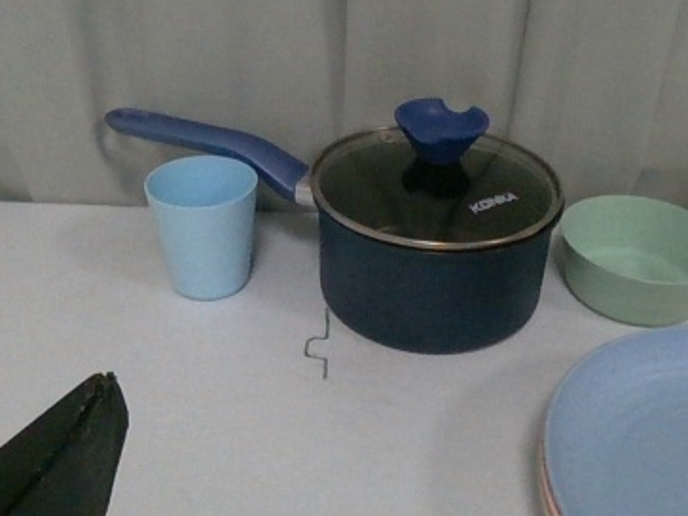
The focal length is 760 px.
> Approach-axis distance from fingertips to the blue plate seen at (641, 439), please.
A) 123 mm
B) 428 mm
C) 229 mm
C
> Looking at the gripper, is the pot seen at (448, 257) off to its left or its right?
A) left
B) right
B
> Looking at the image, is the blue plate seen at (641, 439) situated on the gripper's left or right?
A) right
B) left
A
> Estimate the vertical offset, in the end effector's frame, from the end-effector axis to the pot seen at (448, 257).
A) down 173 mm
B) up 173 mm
A
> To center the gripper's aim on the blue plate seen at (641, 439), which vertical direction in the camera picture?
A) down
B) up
A
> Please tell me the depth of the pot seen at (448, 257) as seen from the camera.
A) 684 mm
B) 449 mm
B
